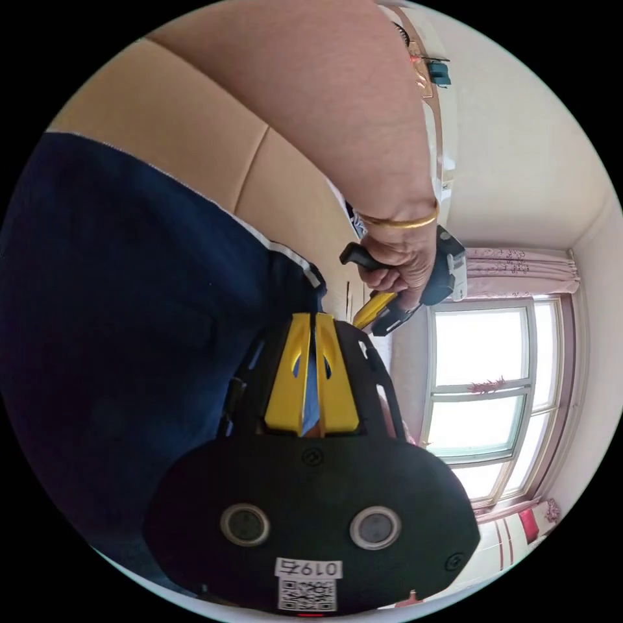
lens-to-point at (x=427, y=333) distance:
11 feet
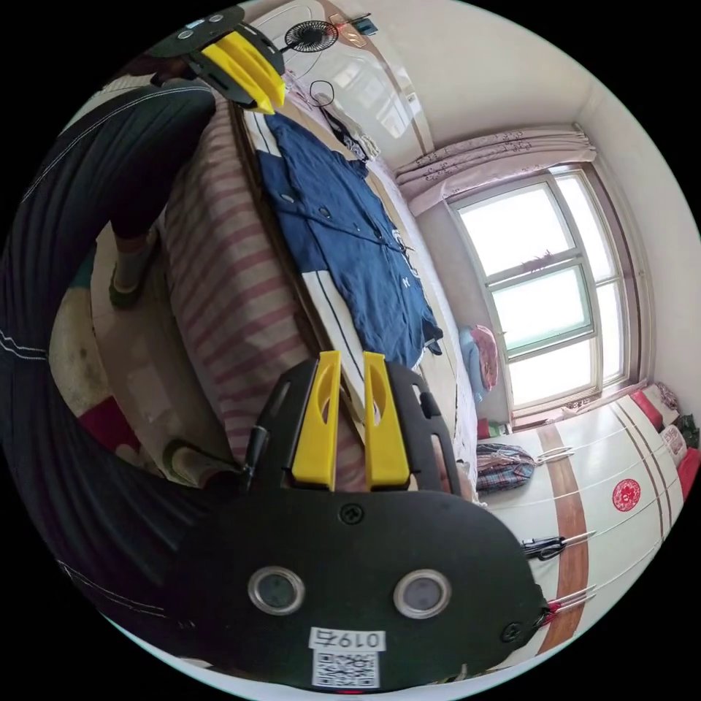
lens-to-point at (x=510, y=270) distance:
12 feet
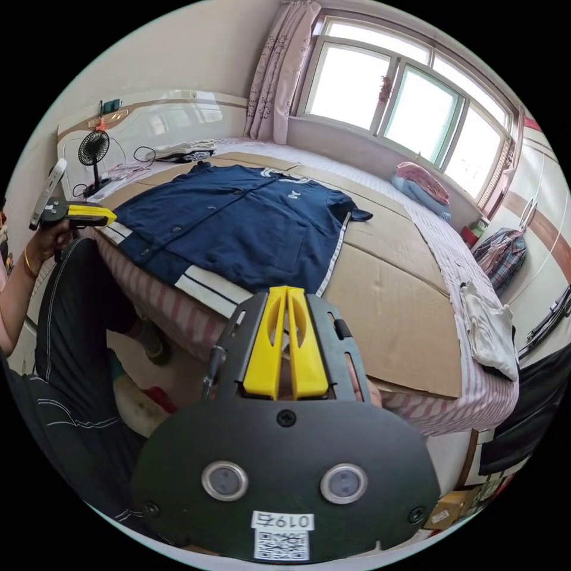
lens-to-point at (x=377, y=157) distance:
9 feet
